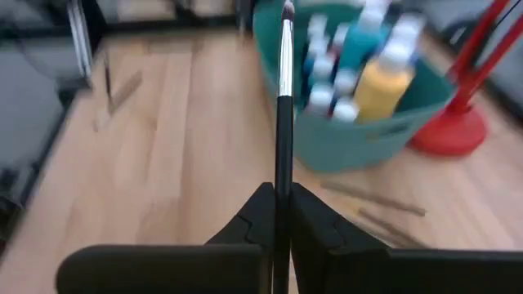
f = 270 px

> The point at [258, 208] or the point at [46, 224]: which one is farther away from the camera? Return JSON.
{"estimate": "point at [46, 224]"}
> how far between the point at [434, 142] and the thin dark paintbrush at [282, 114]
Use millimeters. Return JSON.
{"estimate_mm": 356}
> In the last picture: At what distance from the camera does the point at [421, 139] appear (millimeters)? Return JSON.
{"estimate_mm": 377}
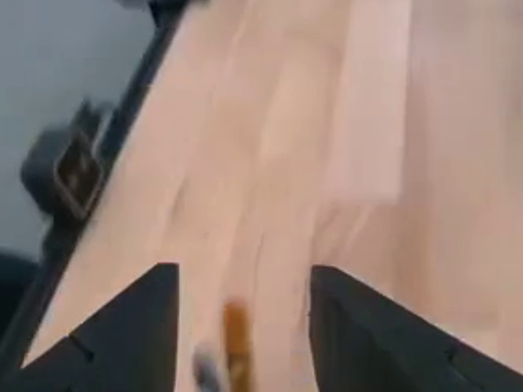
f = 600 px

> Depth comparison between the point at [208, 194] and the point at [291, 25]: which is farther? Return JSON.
{"estimate": "point at [291, 25]"}
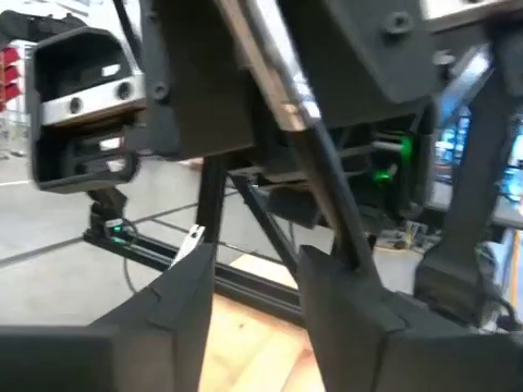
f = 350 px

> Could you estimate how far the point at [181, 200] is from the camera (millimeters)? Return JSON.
{"estimate_mm": 3848}
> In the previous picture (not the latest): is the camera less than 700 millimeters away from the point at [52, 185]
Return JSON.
{"estimate": true}
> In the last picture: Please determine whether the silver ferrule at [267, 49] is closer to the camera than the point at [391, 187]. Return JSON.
{"estimate": true}
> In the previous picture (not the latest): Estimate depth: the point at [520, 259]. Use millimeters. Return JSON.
{"estimate_mm": 321}
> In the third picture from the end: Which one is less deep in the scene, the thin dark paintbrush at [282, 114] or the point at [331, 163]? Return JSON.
{"estimate": "thin dark paintbrush at [282, 114]"}
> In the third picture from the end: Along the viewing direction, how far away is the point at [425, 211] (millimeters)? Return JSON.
{"estimate_mm": 331}
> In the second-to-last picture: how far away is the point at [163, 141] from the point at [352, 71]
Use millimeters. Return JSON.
{"estimate_mm": 147}
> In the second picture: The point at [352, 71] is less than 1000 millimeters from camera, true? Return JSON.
{"estimate": true}
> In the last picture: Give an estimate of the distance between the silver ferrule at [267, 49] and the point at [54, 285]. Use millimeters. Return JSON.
{"estimate_mm": 2284}
